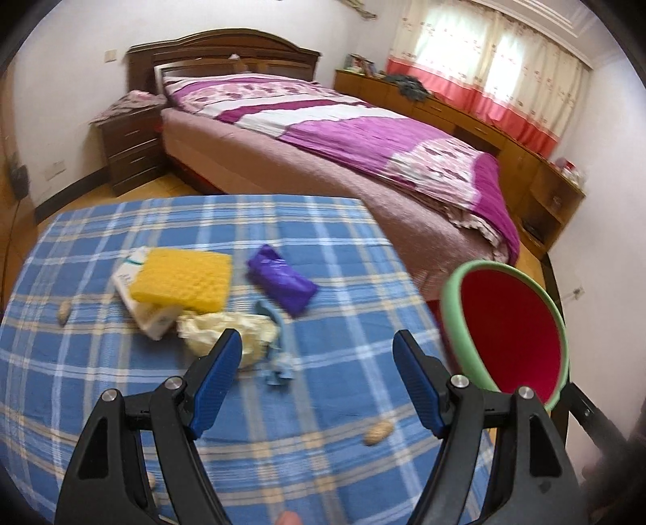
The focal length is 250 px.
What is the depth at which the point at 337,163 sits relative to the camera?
2.484 ft

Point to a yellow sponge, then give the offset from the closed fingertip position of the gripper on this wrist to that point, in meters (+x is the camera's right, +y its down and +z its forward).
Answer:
(184, 279), offset (-0.105, -0.025, 0.042)

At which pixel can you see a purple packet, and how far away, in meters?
(280,279), 0.232 meters

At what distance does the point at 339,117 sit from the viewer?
118.6 centimetres

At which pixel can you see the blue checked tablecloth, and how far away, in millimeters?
(323,226), 339 millimeters

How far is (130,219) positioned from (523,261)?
2313 millimetres

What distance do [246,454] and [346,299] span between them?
178mm

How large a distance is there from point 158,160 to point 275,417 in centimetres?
173.4

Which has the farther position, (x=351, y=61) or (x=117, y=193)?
(x=351, y=61)

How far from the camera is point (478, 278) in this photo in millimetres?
319

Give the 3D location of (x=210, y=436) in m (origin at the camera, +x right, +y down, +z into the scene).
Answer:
(-0.080, 0.124, 0.138)

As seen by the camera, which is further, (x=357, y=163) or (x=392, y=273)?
(x=357, y=163)

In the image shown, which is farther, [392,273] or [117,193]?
[117,193]

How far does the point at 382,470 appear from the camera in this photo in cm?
14.0

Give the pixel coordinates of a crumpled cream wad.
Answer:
(256, 335)

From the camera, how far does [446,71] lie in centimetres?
206.7

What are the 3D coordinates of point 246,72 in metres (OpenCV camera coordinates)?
(-0.643, -1.691, 1.588)

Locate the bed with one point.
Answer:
(363,137)

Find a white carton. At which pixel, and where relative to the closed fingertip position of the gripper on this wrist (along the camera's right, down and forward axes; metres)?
(153, 319), offset (-0.131, 0.006, 0.030)

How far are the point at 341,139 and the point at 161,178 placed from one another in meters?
1.285

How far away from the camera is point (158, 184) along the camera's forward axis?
51.32 inches

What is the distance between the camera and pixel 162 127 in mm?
1130

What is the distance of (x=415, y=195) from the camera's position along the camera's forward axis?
66.8 centimetres
